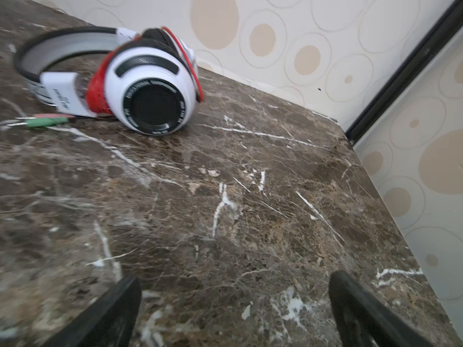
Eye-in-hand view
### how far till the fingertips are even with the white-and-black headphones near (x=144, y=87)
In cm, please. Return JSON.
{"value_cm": 15.5}

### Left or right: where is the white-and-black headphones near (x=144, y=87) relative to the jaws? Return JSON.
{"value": "left"}

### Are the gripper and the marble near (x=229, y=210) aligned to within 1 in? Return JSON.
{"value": false}

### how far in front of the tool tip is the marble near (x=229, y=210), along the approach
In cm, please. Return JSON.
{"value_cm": 12.1}

